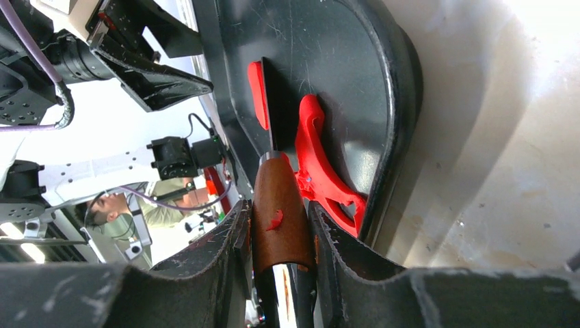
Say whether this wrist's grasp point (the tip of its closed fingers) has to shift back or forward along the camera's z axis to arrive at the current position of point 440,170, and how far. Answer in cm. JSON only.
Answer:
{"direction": "back", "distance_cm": 4.3}

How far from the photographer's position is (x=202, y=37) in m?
0.363

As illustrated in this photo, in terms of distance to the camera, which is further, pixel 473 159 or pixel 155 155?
pixel 155 155

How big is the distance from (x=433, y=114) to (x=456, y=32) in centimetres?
2.7

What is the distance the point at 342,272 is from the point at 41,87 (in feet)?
1.453

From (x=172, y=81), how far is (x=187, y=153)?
0.311 metres

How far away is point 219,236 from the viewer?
0.314 ft

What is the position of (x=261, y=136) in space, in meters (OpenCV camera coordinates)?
(-0.032, -0.034, 0.335)

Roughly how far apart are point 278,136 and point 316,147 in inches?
3.68

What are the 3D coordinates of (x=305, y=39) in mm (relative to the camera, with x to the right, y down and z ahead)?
(9, -72, 168)

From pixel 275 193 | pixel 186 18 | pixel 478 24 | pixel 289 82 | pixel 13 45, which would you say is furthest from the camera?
pixel 186 18

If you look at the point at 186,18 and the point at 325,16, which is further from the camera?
the point at 186,18

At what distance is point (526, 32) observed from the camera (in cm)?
6.8

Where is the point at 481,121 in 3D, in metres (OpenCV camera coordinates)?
(0.056, -0.013, 0.085)

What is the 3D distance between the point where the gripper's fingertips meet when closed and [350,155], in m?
0.047

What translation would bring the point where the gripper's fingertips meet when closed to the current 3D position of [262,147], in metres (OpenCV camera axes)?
(-0.028, -0.042, 0.196)

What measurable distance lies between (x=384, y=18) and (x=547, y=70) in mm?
41

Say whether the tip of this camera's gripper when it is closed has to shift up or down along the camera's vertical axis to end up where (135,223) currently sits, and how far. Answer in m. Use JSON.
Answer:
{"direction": "down", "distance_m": 0.172}

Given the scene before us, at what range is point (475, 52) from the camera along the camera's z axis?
0.081 metres

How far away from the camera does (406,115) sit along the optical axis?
84 mm

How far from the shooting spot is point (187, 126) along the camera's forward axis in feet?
3.049

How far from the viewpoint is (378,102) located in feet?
0.410

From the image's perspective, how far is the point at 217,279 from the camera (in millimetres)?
60

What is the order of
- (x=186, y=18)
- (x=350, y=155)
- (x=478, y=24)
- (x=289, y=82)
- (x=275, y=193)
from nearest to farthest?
(x=478, y=24) → (x=275, y=193) → (x=350, y=155) → (x=289, y=82) → (x=186, y=18)

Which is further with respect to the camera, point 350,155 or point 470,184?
point 350,155

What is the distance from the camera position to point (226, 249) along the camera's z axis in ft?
0.281

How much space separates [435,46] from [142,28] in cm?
36.8
